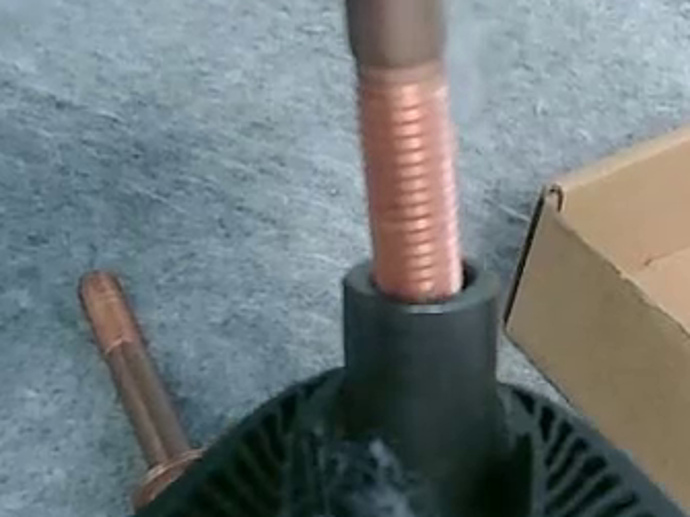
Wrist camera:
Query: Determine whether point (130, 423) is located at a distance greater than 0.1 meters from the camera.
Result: Yes.
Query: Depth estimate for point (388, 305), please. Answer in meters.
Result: 0.104
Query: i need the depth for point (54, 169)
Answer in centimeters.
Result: 27.1
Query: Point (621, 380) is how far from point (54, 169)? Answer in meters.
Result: 0.165
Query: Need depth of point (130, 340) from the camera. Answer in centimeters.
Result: 22.5
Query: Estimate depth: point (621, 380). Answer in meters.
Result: 0.208
